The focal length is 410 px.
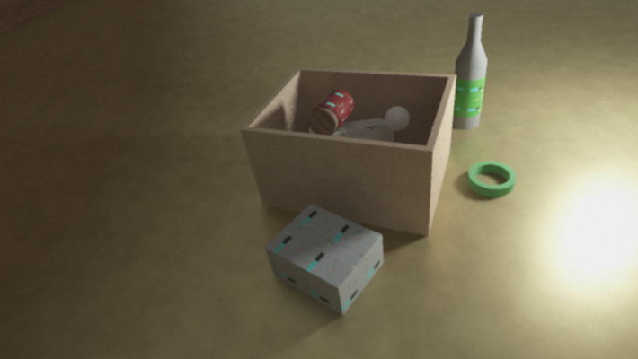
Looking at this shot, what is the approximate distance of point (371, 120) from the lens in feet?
3.328

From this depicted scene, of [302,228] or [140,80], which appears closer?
[302,228]

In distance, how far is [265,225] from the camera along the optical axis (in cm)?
94.1

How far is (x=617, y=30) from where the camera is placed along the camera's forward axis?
1468mm

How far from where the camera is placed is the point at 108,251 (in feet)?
3.103

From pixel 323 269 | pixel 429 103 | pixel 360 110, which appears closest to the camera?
pixel 323 269

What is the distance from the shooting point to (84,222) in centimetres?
104.1

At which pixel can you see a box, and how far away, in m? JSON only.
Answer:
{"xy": [326, 257], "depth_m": 0.739}

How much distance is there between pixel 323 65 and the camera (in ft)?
5.194

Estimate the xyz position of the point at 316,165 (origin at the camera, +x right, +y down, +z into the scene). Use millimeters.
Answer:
(-4, -29, 842)

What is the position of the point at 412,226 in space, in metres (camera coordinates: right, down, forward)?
(0.198, 0.099, 0.851)

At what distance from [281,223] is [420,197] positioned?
0.326m

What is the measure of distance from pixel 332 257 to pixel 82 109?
131.3 cm

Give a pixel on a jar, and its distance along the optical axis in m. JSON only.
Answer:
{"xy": [331, 112], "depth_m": 0.856}

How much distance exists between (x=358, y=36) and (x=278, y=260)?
4.221 ft

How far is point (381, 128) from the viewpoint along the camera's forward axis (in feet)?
3.186

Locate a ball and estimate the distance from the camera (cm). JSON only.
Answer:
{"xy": [397, 118], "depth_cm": 92.8}

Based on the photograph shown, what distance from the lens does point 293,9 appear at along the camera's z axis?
219.2cm

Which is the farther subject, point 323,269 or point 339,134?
point 339,134

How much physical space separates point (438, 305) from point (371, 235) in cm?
17.1
